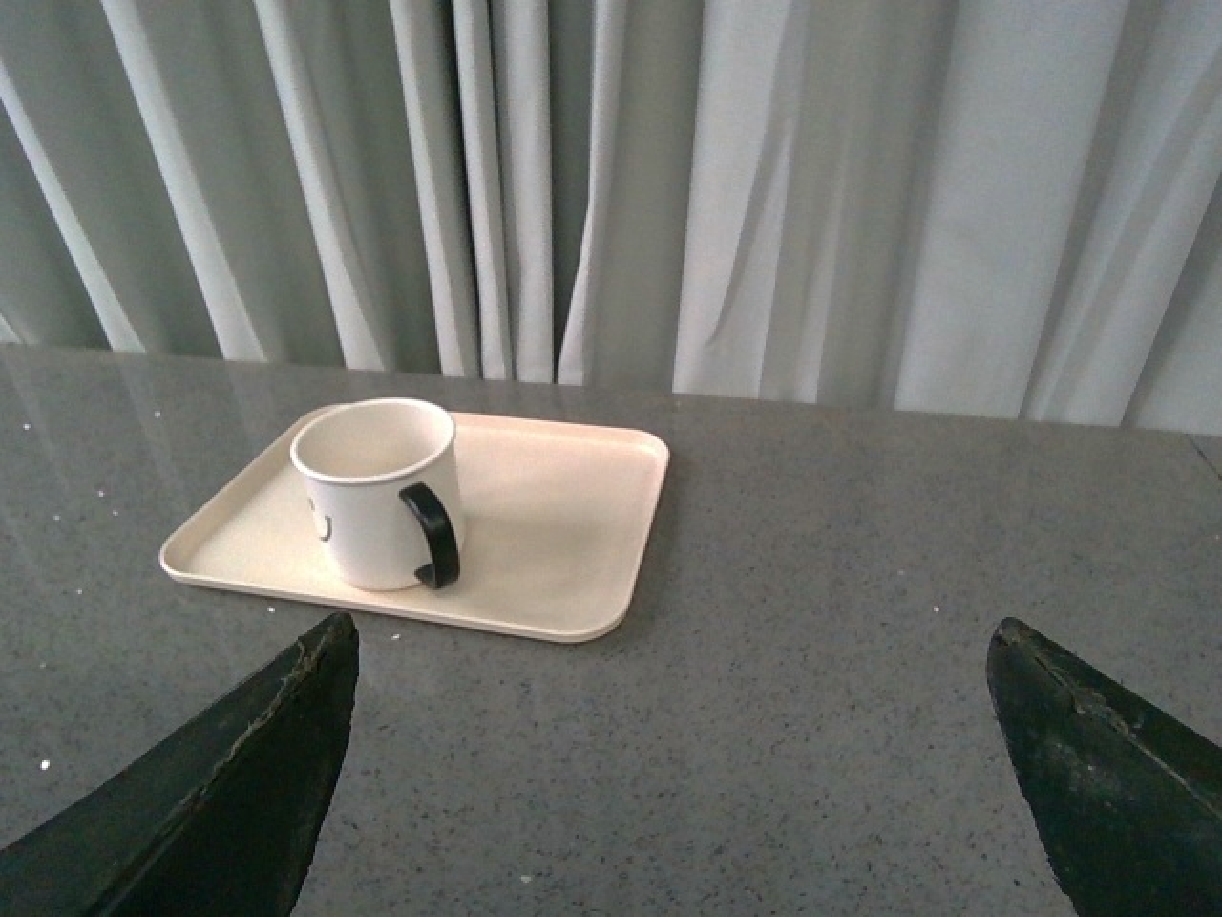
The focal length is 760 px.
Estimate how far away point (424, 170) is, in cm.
60.9
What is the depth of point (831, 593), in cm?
45.9
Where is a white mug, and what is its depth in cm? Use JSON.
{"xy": [401, 543], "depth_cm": 43.8}
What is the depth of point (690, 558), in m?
0.49
